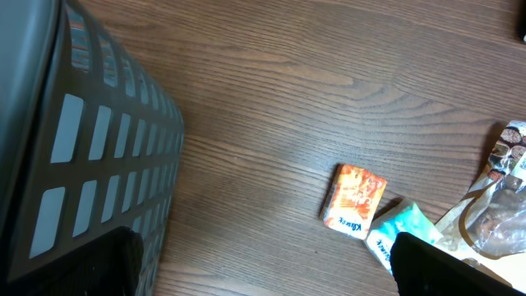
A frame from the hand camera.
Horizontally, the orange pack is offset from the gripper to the right.
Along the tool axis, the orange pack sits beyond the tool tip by 18.5cm.
